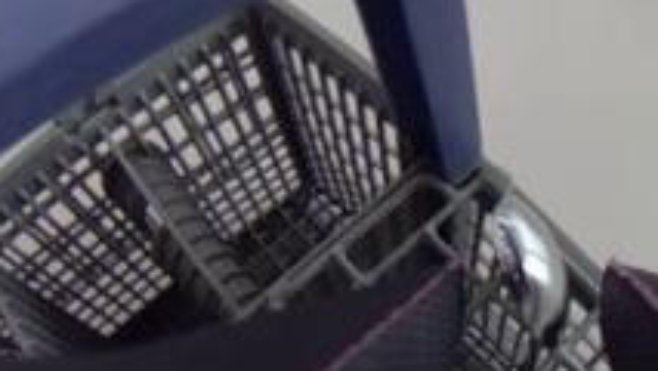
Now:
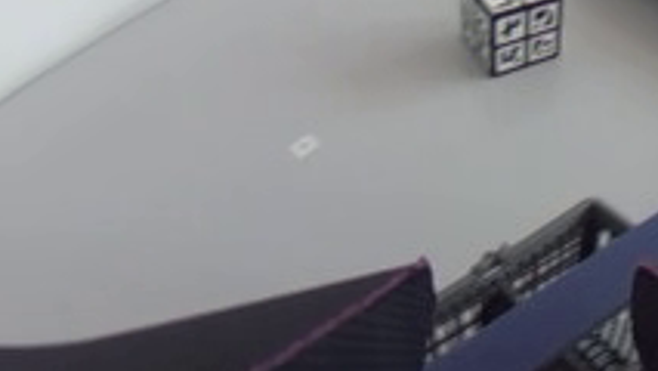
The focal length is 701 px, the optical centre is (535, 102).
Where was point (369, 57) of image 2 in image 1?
out of view
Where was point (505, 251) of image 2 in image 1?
[108, 89]
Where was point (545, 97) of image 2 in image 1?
out of view
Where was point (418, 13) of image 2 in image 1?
out of view
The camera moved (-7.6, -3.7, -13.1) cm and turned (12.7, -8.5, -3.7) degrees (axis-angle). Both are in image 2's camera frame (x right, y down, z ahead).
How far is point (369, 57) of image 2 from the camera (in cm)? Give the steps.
In image 1: out of view, so can't triangulate
Estimated depth ≈ 56.6 cm
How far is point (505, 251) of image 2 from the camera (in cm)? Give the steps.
In image 1: (108, 89)
Lens distortion: too large to triangulate
Estimated depth ≈ 29.7 cm
